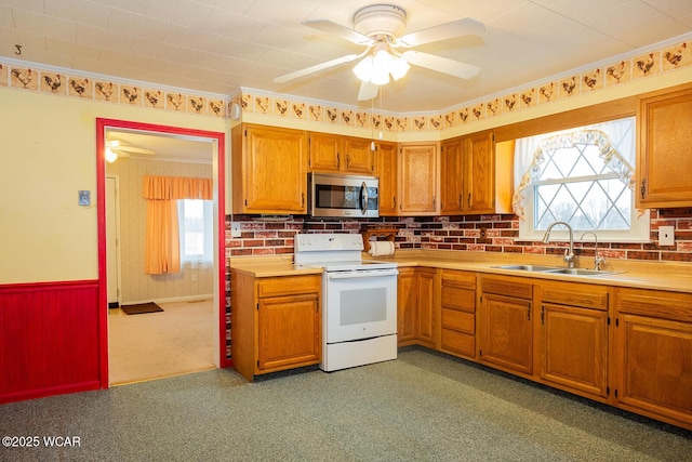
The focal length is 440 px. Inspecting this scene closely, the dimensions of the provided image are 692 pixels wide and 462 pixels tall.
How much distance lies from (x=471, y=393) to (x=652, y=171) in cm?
183

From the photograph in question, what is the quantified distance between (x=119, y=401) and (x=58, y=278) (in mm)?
978

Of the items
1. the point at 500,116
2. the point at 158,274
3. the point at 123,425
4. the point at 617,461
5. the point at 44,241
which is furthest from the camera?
the point at 158,274

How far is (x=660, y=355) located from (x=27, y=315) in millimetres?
3982

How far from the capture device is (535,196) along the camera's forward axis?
12.5ft

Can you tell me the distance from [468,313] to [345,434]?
62.1 inches

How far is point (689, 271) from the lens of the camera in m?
2.72

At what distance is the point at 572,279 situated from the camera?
2801 millimetres

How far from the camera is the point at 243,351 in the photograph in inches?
135

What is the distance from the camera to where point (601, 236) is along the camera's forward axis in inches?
128

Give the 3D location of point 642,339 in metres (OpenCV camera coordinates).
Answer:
(1.68, 0.61, 2.48)

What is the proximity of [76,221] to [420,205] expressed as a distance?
9.64 ft

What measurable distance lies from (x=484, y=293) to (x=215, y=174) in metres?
2.43

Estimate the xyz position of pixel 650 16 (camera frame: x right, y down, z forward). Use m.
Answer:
(1.66, -1.17, 2.38)

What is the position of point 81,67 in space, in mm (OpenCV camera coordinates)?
(-1883, -1163, 3109)

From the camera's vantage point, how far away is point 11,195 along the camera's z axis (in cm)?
297

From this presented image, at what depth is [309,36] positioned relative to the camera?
2.63 meters

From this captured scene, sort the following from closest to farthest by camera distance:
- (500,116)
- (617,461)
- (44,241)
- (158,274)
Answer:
(617,461), (44,241), (500,116), (158,274)

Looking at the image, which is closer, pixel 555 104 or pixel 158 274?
pixel 555 104

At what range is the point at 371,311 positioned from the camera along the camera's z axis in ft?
12.1

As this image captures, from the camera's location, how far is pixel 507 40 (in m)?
2.70

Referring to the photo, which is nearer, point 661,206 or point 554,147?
point 661,206

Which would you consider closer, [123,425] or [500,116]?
[123,425]
